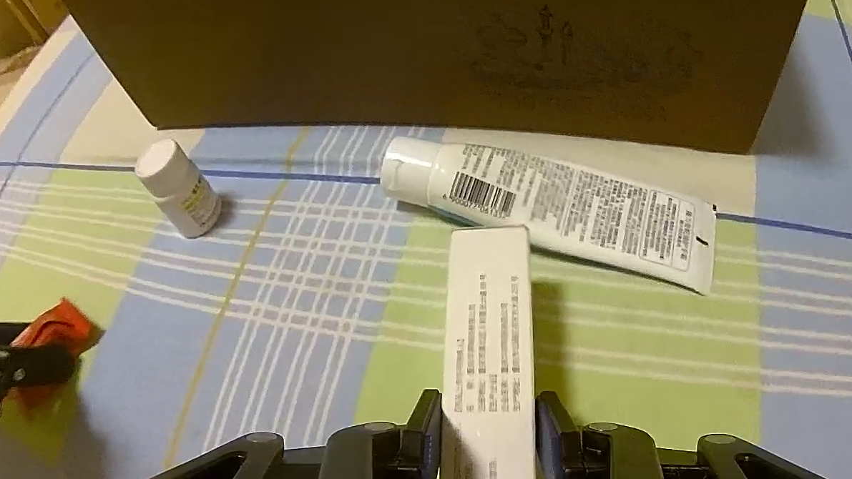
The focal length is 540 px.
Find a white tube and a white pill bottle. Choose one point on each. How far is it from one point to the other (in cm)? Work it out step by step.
White tube: pixel (576, 211), depth ≈ 21.4 cm
White pill bottle: pixel (167, 173), depth ≈ 20.8 cm
Offset across the image ≈ 18.3 cm
Depth offset = 21.4 - 20.8 = 0.6 cm
Distance = √(offset across the image² + depth offset²) = √(18.3² + 0.6²) = 18.3 cm
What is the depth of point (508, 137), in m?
0.244
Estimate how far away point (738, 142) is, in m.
0.221
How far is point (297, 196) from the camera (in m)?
0.243
